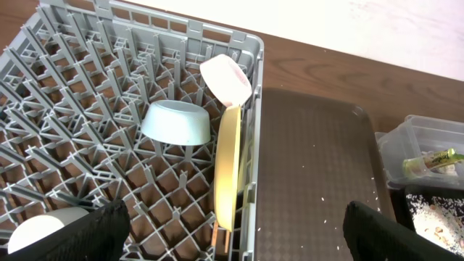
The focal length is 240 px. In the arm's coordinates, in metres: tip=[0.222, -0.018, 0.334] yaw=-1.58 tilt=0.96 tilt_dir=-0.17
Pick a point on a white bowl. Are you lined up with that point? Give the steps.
White bowl: pixel (176, 120)
Where the gripper would land if lowered straight down: (187, 244)
Error right in the image ≈ -0.038 m
Error up in the image ≈ 0.164 m
Image right, in the arm's axes = (cos(yaw), sin(yaw)) = (cos(-1.58), sin(-1.58)) = (-0.009, -1.000)
Image up, in the arm's axes = (-sin(yaw), cos(yaw)) = (1.000, -0.009)
Move = error right × image right + error up × image up = -0.038 × (-0.009, -1.000) + 0.164 × (1.000, -0.009) = (0.164, 0.037) m
Goal = tip + move = (0.222, -0.018) + (0.164, 0.037) = (0.386, 0.019) m
Distance to move = √(0.164² + 0.037²) = 0.168 m
Lined up (within 0.02 m)? 0.168 ≥ 0.02, so no
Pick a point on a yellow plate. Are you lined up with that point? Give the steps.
Yellow plate: pixel (228, 151)
Where the gripper would land if lowered straight down: (187, 244)
Error right in the image ≈ 0.029 m
Error up in the image ≈ 0.093 m
Image right, in the arm's axes = (cos(yaw), sin(yaw)) = (cos(-1.58), sin(-1.58)) = (-0.009, -1.000)
Image up, in the arm's axes = (-sin(yaw), cos(yaw)) = (1.000, -0.009)
Move = error right × image right + error up × image up = 0.029 × (-0.009, -1.000) + 0.093 × (1.000, -0.009) = (0.093, -0.030) m
Goal = tip + move = (0.222, -0.018) + (0.093, -0.030) = (0.315, -0.048) m
Distance to move = √(0.093² + (-0.030)²) = 0.098 m
Lined up (within 0.02 m)? 0.098 ≥ 0.02, so no
